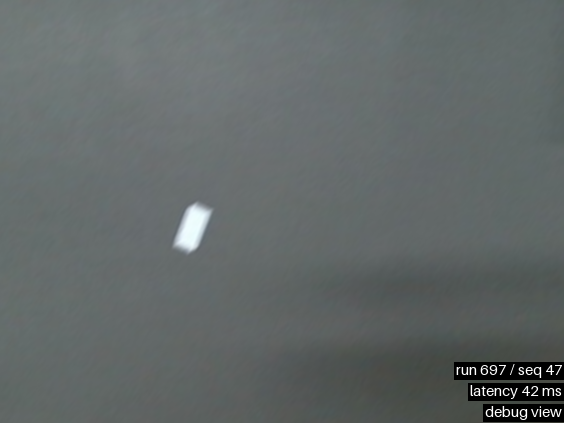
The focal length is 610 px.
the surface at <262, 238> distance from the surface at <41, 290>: 20.4 cm
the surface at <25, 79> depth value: 50.9 cm
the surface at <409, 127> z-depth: 50.7 cm
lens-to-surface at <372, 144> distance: 51.0 cm
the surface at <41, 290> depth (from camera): 53.4 cm
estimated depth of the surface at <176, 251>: 52.6 cm
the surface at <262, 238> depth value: 52.2 cm
